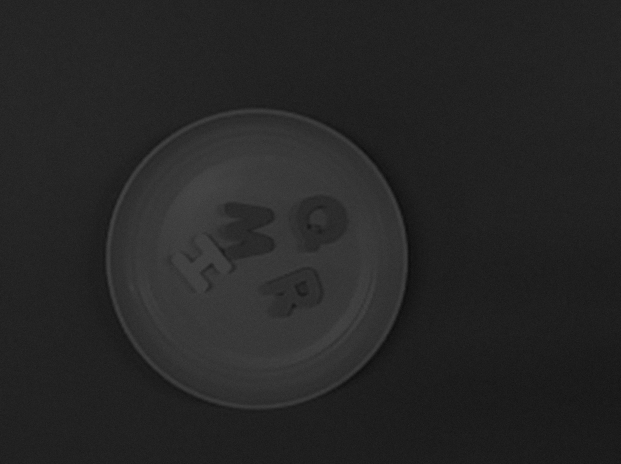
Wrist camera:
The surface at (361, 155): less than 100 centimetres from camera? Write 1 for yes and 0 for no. 1
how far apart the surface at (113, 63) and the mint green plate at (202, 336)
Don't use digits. Twenty centimetres.
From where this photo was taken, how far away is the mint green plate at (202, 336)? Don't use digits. Sixty-two centimetres.
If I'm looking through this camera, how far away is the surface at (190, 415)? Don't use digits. Sixty-three centimetres.
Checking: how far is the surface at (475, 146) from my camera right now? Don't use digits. Sixty-two centimetres.
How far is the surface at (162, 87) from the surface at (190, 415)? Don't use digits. Twenty-three centimetres.
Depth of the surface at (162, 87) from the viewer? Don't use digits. Sixty-two centimetres.
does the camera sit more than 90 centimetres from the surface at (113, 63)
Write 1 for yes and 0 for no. 0
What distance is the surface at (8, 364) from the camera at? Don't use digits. Sixty-two centimetres.
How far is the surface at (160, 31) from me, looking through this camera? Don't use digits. Sixty-one centimetres.
